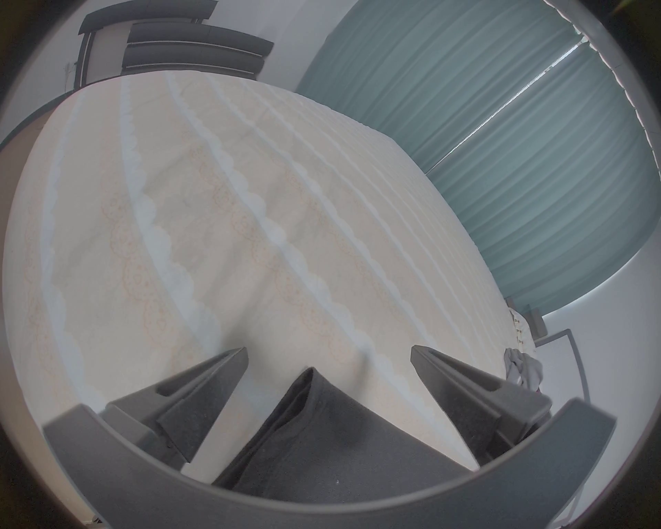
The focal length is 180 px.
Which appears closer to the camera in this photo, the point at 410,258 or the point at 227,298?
the point at 227,298

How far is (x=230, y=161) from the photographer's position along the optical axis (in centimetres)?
13.8

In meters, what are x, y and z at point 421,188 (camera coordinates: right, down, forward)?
(0.347, -0.293, 0.602)

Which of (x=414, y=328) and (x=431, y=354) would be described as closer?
(x=431, y=354)

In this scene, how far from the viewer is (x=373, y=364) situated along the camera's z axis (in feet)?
0.42

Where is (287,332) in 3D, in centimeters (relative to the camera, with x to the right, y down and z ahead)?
(-2.6, 4.2, 10.4)

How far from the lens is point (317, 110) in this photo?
0.40 meters

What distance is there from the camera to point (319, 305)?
0.412 ft

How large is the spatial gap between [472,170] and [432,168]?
12.21 inches

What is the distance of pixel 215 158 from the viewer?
0.425 ft

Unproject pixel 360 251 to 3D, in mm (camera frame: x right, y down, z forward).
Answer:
(32, -14, 182)

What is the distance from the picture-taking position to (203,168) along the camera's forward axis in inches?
4.66

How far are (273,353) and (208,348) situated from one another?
0.04 m

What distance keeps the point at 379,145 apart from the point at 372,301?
655mm

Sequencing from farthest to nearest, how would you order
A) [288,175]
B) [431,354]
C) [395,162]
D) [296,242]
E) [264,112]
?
1. [395,162]
2. [264,112]
3. [288,175]
4. [296,242]
5. [431,354]

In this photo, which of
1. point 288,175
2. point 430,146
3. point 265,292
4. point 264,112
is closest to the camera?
point 265,292

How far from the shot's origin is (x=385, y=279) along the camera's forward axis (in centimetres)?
18.4

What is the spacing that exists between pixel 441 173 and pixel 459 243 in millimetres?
939

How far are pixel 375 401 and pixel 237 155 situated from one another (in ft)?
0.81

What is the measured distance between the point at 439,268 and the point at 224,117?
1.337 ft

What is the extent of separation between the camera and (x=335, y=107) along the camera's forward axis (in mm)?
1332

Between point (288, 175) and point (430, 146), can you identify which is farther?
point (430, 146)

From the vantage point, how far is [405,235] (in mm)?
268
